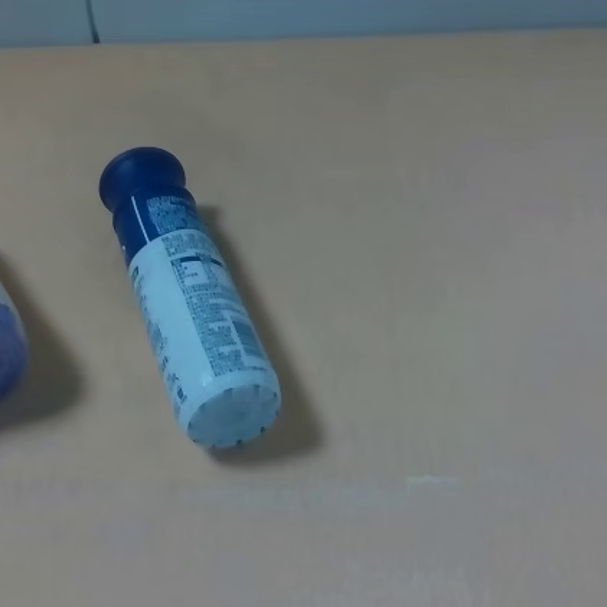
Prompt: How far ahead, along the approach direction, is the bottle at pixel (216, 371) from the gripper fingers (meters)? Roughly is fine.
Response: about 0.26 m

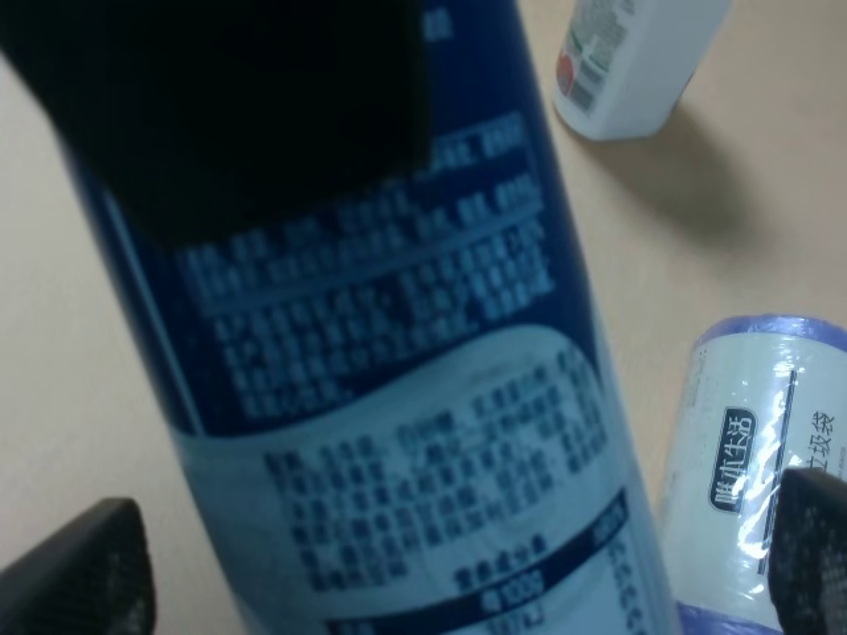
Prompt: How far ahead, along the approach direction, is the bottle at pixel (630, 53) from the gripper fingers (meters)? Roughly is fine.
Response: about 0.24 m

